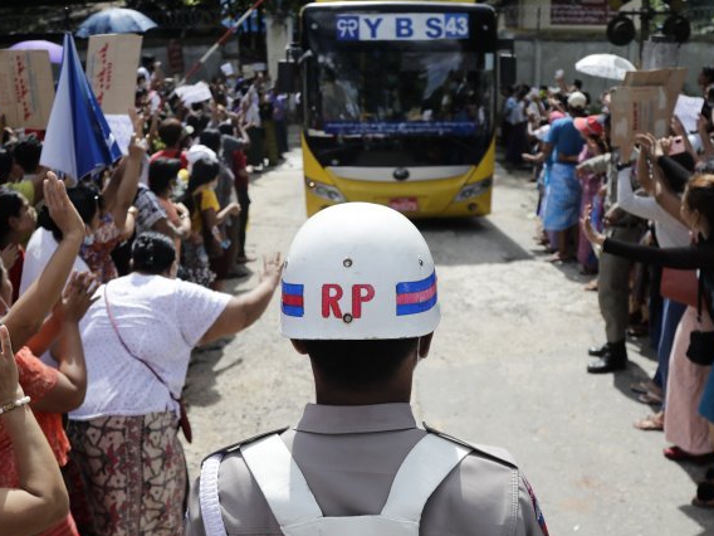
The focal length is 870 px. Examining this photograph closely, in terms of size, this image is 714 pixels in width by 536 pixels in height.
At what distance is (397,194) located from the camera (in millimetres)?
9832

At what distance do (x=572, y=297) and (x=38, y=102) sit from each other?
4665 millimetres

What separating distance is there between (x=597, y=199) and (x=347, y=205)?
6.21 m

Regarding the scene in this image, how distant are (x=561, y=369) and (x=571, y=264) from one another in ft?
9.51

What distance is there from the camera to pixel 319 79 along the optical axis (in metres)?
9.63

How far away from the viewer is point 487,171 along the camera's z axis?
33.0 feet

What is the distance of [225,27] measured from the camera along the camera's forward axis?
23614 mm

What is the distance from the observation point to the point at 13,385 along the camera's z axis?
74.6 inches

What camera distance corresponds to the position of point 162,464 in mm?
3513

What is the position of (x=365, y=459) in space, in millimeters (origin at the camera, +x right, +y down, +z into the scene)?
(15, 336, 1517)

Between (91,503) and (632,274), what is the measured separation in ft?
15.1

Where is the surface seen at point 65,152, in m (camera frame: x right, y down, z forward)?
(-1.48, -0.59, 4.46)

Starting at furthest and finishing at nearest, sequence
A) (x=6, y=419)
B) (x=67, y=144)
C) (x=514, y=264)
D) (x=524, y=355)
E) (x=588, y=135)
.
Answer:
(x=514, y=264) → (x=588, y=135) → (x=524, y=355) → (x=67, y=144) → (x=6, y=419)

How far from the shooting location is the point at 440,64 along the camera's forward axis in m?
9.59

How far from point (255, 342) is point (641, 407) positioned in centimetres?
287

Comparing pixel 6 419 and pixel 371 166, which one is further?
pixel 371 166

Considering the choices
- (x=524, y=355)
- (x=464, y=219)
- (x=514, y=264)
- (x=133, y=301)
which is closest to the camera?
(x=133, y=301)

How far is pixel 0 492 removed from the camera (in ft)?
6.01

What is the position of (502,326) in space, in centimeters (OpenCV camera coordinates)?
(117, 47, 693)

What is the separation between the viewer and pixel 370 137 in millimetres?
9670

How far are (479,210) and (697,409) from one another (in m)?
5.96

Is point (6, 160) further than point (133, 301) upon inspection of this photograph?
Yes

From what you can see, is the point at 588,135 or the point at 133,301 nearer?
the point at 133,301
